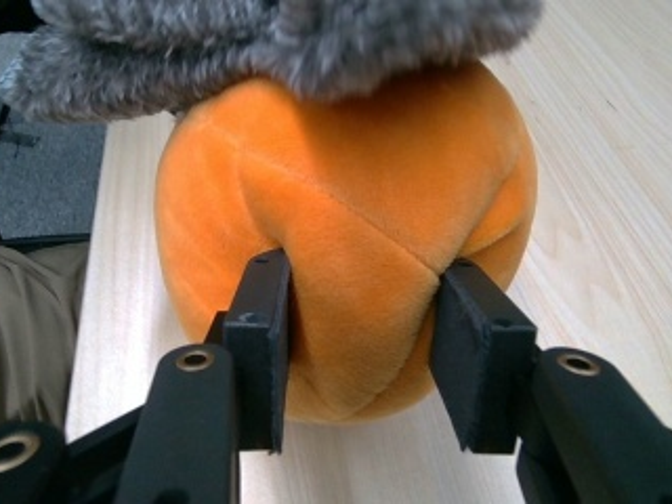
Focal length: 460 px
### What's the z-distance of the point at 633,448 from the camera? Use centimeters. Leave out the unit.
5.4

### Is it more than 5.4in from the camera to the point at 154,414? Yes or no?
No

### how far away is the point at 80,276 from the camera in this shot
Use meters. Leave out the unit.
0.311

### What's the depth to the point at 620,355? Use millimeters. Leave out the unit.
218

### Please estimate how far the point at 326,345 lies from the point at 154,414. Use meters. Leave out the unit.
0.042

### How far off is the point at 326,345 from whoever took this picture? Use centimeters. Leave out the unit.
9.3

